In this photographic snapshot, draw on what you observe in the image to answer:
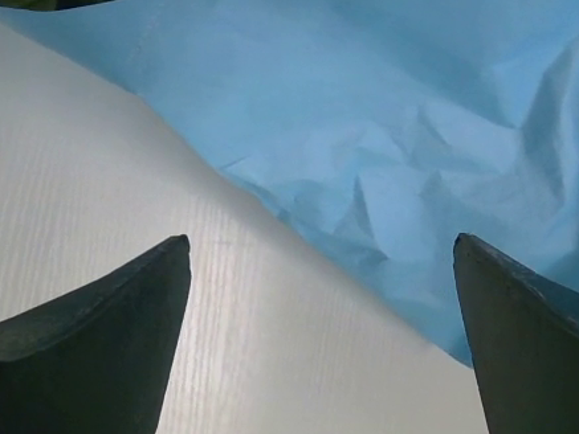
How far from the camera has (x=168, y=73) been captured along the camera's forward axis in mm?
208

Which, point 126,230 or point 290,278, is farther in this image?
point 290,278

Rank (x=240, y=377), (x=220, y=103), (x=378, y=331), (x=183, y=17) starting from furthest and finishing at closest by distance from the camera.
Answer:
(x=378, y=331)
(x=240, y=377)
(x=220, y=103)
(x=183, y=17)

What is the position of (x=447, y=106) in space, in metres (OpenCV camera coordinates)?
(0.078, -0.055, 0.240)

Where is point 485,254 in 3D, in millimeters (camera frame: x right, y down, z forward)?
(47, 9, 118)

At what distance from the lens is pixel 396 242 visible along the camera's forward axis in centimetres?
28.6

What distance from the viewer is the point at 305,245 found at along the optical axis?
35.6 cm

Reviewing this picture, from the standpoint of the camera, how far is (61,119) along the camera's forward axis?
27.7cm

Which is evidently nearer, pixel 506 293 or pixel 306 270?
pixel 506 293

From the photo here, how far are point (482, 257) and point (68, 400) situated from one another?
3.53 inches

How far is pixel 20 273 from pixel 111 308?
207 mm

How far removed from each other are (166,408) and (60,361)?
0.261 metres

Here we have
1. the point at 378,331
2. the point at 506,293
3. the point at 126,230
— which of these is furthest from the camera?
the point at 378,331

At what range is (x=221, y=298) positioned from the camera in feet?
1.088

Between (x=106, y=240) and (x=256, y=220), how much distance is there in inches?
3.64

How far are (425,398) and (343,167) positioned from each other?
277mm

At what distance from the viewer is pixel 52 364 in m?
0.078

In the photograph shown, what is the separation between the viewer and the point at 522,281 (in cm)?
10.0

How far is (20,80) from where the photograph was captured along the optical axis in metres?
0.265

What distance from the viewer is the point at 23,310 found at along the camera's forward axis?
27.7 centimetres

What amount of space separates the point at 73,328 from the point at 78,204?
0.218 meters

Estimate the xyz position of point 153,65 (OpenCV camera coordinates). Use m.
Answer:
(-0.055, -0.061, 0.205)
